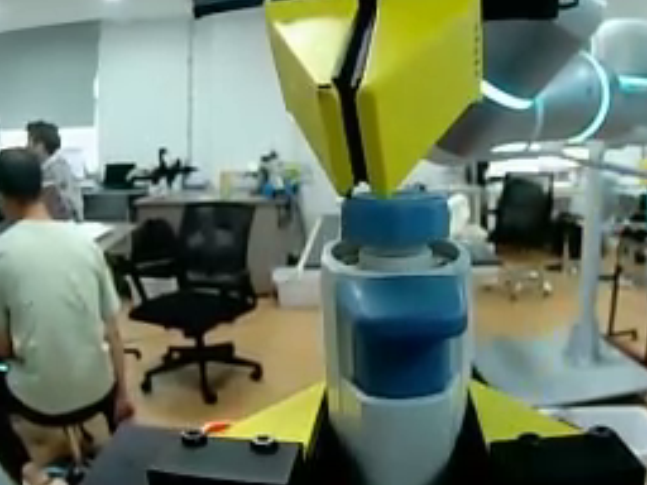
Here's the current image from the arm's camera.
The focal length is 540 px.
Q: What's the z-distance of the surface at column 39, row 221 from the camera?
A: approximately 1.58 m
Q: what is distance of the surface at column 569, row 375 to the camera
A: approximately 2.27 m
Q: Determine whether the surface at column 64, row 352 is positioned at a distance of less than 0.9 m from the camera.
A: no
Q: What's the camera's distance to the surface at column 256, row 49?
A: approximately 5.01 m
Q: is the camera less than 6 m away from the surface at column 289, row 251
A: yes
Q: Say the depth of the surface at column 8, row 453.
A: approximately 1.51 m
Q: Guess how far the surface at column 185, row 354 is from the lens.
A: approximately 2.66 m
Q: Please determine how far apart the surface at column 39, row 221 and the surface at column 64, row 352 are.
A: approximately 0.43 m
